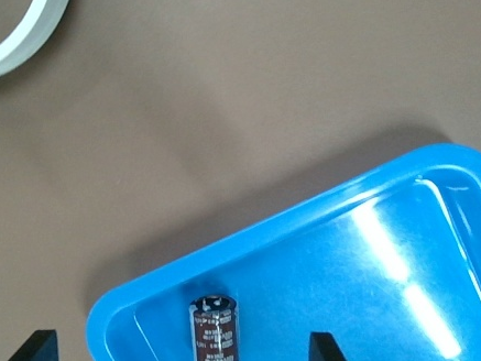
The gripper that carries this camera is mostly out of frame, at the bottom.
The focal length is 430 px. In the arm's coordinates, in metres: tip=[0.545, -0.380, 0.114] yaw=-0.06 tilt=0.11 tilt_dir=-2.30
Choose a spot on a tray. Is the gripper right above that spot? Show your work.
Tray: at (383, 288)
Where the gripper would land: (203, 274)
Offset right in the picture: about 0.113 m
Offset up in the picture: about -0.019 m
Picture right, in the arm's axes = (cos(yaw), sin(yaw)) = (cos(-0.06), sin(-0.06)) = (0.998, -0.060)
Picture up, in the arm's axes = (-sin(yaw), cos(yaw)) = (0.060, 0.998)
Move = offset right * picture right + offset up * picture up = 0.113 * (0.998, -0.060) + (-0.019) * (0.060, 0.998) = (0.112, -0.026) m
New position = tip + move = (0.545, -0.380) + (0.112, -0.026) = (0.657, -0.406) m
Distance to move = sqrt(0.112^2 + (-0.026)^2) = 0.115 m
Lined up (within 0.02 m)? 0.115 >= 0.02, so no
